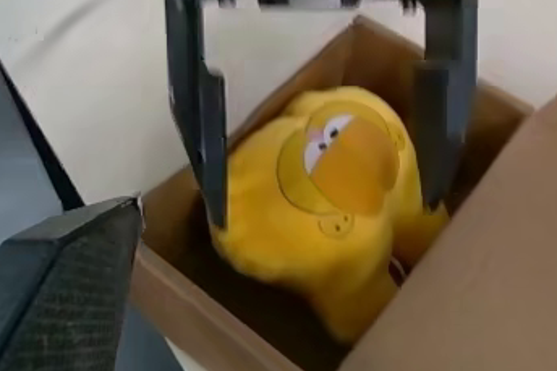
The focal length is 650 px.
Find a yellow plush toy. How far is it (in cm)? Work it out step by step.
Position in the image: (324, 204)
Endpoints: (271, 282), (393, 112)
Apparent size = √((393 - 271)² + (282 - 112)²) = 209 px
Actual size ≈ 8.0 cm
Distance from the camera = focal length · actual size / apparent size = 650 · 8.0 / 209 = 24.9 cm
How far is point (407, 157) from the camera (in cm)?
24.5
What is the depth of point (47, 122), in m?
0.324
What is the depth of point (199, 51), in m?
0.190
